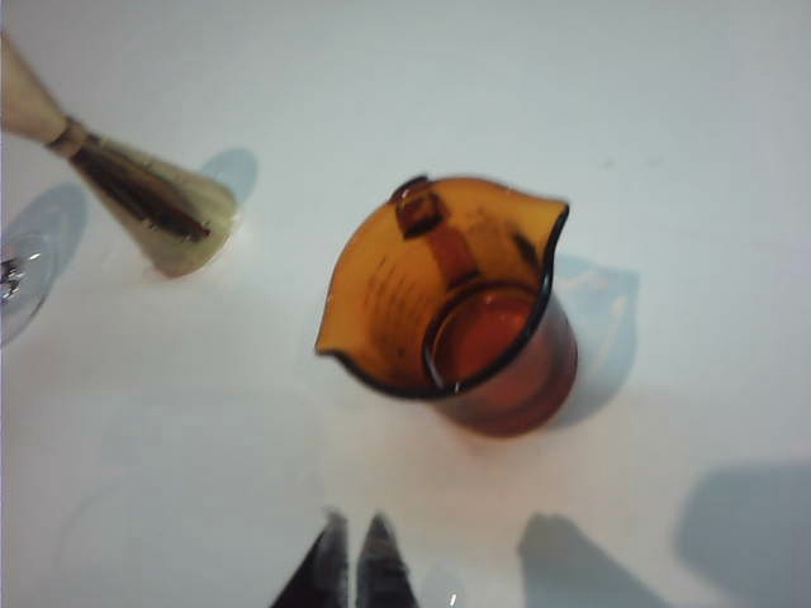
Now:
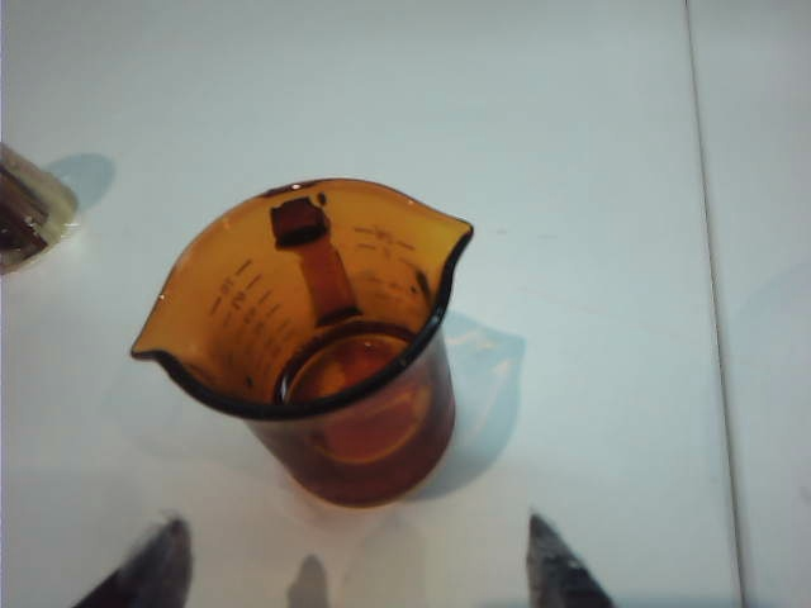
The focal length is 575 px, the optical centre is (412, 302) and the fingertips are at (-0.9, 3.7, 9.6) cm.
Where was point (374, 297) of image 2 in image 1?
[491, 261]
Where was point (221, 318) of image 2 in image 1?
[372, 309]
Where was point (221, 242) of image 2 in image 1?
[361, 249]
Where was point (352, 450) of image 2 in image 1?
[492, 401]
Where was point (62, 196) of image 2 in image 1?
[223, 196]
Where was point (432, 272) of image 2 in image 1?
[537, 245]
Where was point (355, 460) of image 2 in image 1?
[495, 408]
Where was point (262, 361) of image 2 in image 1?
[409, 331]
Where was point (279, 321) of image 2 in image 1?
[416, 295]
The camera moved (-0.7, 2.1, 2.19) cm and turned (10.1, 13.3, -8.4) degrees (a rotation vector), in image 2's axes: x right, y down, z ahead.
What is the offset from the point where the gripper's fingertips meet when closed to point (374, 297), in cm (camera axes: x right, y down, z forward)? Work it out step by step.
In image 1: (491, 261)
Lens distortion: small
Without the rotation = (491, 261) rotated by (-10.1, -13.3, 8.4) degrees = (355, 365)
Disparity in y = 365 - 297 = 68 px
Pixels from centre = 365 - 302 = 63 px
Depth = (focal length × move down - pixels from centre × move ahead) / disparity = (575 × 2.1 - 63 × 2.19) / 68 = (1207.5 - 137.97) / 68 = 1069.53 / 68 = 15.7 cm
Right of the camera = (x - centre x) × depth / focal length = (374 - 412) × 15.7 / 575 = -1.0 cm
Down from the camera = (y - centre y) × depth / focal length = (297 - 302) × 15.7 / 575 = -0.1 cm
Offset = (right, down, depth) - fingertips = (-1.0, -0.1, 15.7) - (-0.9, 3.7, 9.6) = (-0.1, -3.8, 6.1) cm
Between the fingers? no
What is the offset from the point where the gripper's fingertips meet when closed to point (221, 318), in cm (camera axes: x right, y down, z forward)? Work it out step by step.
In image 1: (372, 309)
Lens distortion: small
Without the rotation = (372, 309) rotated by (-10.1, -13.3, 8.4) degrees = (223, 398)
Disparity in y = 398 - 318 = 80 px
Pixels from centre = 398 - 302 = 96 px
Depth = (focal length × move down - pixels from centre × move ahead) / disparity = (575 × 2.1 - 96 × 2.19) / 80 = (1207.5 - 210.24) / 80 = 997.26 / 80 = 12.5 cm
Right of the camera = (x - centre x) × depth / focal length = (221 - 412) × 12.5 / 575 = -4.2 cm
Down from the camera = (y - centre y) × depth / focal length = (318 - 302) × 12.5 / 575 = 0.3 cm
Offset = (right, down, depth) - fingertips = (-4.2, 0.3, 12.5) - (-0.9, 3.7, 9.6) = (-3.3, -3.4, 2.9) cm
Between the fingers? no
